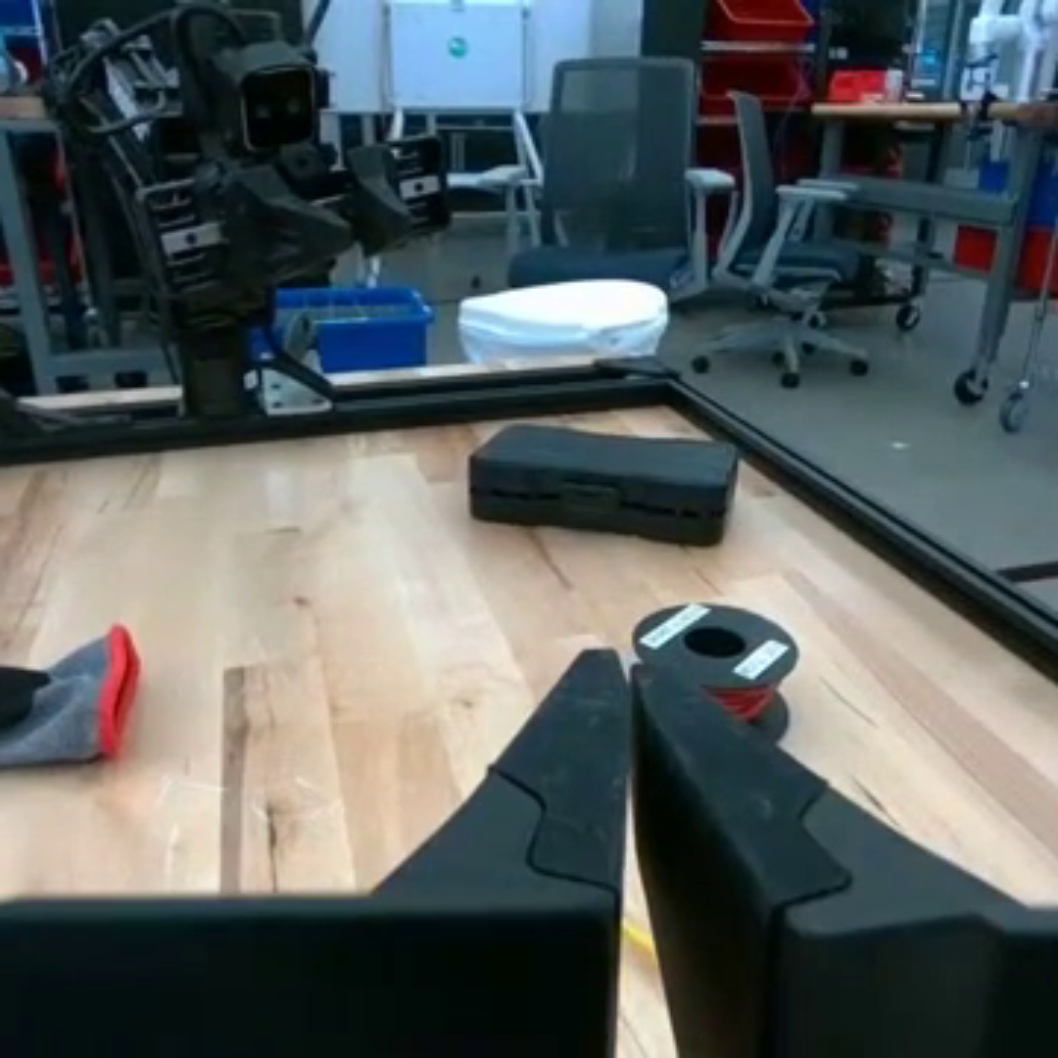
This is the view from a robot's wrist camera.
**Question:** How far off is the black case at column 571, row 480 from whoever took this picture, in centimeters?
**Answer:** 56.7

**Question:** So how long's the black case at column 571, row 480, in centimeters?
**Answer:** 15.9

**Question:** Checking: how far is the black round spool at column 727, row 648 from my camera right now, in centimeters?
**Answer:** 39.8

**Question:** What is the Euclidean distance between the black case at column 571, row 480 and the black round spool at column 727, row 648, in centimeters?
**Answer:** 19.6

